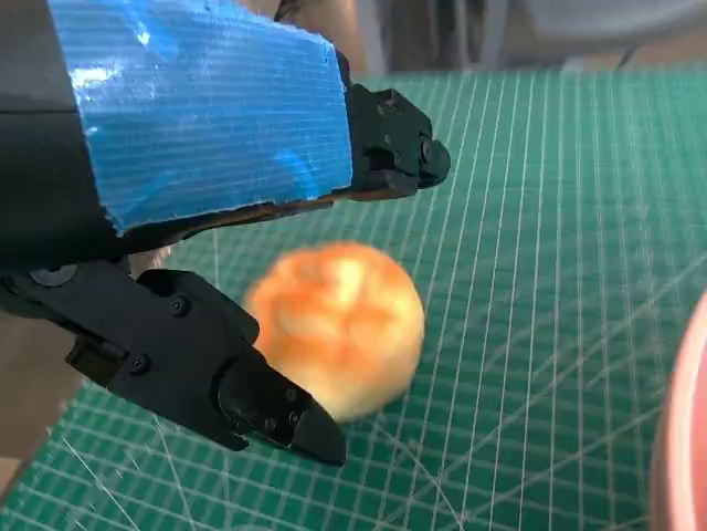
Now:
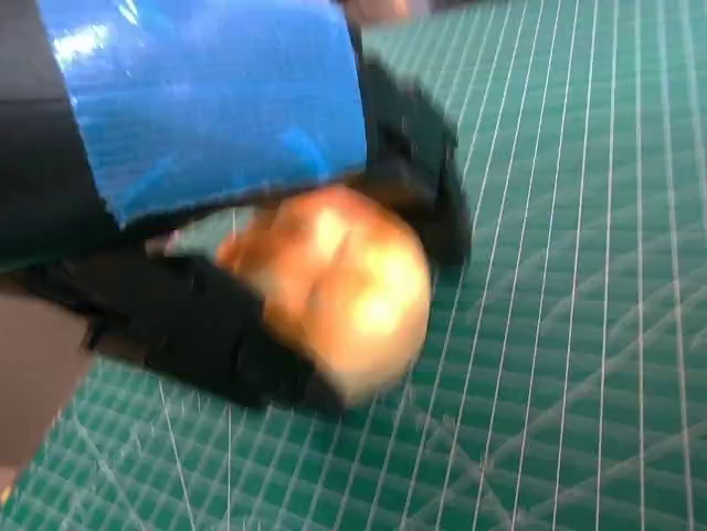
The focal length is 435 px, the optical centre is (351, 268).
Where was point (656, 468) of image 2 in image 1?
[561, 478]
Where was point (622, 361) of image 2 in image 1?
[541, 397]
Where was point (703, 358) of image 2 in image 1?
[596, 396]
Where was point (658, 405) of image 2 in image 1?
[565, 431]
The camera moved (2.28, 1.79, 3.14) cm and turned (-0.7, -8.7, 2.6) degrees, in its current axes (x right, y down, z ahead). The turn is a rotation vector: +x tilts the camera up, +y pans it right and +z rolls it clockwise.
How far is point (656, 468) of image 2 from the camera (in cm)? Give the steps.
Same point in image 1: (561, 478)
Lens distortion: small
Corrected for the turn = (561, 478) rotated by (0.7, 8.7, -2.6) degrees = (658, 479)
Parallax in y = 479 - 468 = 11 px
Pixels from centre = 479 - 268 = 211 px
Depth = (focal length · move down - pixels from centre · move ahead) / parallax = (435 · 1.79 - 211 · 3.14) / 11 = (778.65 - 662.54) / 11 = 116.11 / 11 = 10.6 cm
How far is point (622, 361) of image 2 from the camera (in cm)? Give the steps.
Same point in image 1: (541, 397)
Lens distortion: small
Corrected for the turn = (541, 397) rotated by (0.7, 8.7, -2.6) degrees = (631, 391)
Parallax in y = 391 - 361 = 30 px
Pixels from centre = 391 - 268 = 123 px
Depth = (focal length · move down - pixels from centre · move ahead) / parallax = (435 · 1.79 - 123 · 3.14) / 30 = (778.65 - 386.22) / 30 = 392.43 / 30 = 13.1 cm
